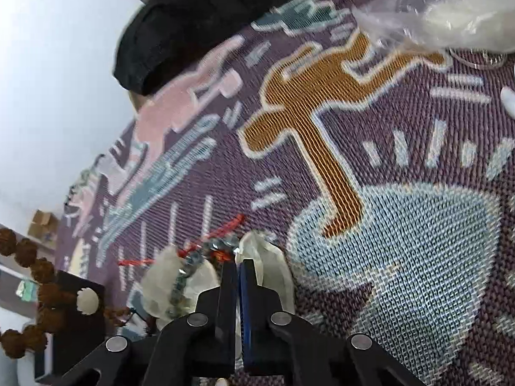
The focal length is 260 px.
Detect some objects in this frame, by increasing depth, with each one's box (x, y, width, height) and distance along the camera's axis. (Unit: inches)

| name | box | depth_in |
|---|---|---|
| red string bracelet | [117, 214, 129, 52] | 6.8 |
| black box | [34, 271, 72, 114] | 7.8 |
| cardboard box | [27, 210, 32, 39] | 79.7 |

